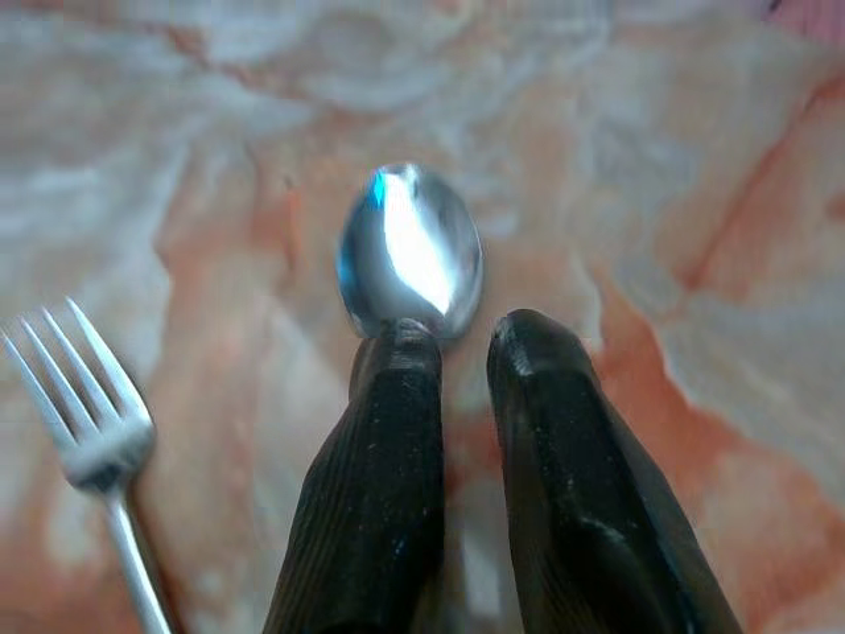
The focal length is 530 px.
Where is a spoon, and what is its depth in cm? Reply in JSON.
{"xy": [411, 248], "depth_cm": 14.9}
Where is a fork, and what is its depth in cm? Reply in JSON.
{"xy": [93, 422], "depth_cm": 14.3}
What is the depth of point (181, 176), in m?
0.21
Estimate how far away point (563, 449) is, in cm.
6.3
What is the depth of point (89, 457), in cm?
13.7
